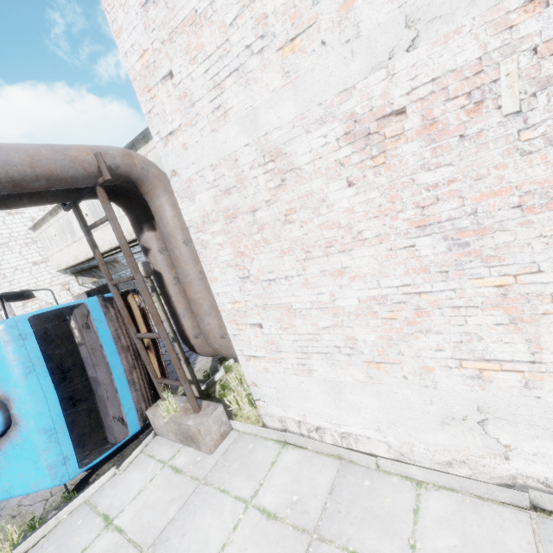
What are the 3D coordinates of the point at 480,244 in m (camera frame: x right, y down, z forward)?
(1.76, -0.27, 2.38)

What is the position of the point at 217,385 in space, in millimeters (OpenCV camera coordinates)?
(-1483, 2739, 6930)

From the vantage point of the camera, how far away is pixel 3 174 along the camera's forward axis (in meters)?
3.23

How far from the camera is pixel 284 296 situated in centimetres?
372

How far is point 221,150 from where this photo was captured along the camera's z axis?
3438mm

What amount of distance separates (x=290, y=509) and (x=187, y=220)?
4167 mm

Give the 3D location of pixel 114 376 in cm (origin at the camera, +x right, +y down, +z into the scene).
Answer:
(-320, 197, 546)

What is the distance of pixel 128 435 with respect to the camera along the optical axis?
545cm

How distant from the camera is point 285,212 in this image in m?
3.27

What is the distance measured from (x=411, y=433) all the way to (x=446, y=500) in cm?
69

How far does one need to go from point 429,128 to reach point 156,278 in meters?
5.26

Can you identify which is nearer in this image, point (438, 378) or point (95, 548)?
point (438, 378)

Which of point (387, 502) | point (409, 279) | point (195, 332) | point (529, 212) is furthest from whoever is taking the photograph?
point (195, 332)

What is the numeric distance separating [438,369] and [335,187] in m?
2.22

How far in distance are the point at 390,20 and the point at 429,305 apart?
247 centimetres

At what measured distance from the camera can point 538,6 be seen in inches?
70.1

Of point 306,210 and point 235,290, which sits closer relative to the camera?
point 306,210

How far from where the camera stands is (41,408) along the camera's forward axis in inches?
174

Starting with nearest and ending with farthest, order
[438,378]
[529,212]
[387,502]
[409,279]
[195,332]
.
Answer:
[529,212]
[409,279]
[438,378]
[387,502]
[195,332]

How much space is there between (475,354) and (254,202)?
2894 mm

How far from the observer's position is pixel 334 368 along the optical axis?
12.1ft

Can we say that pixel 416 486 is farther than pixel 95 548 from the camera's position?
No

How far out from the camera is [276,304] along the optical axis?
386cm
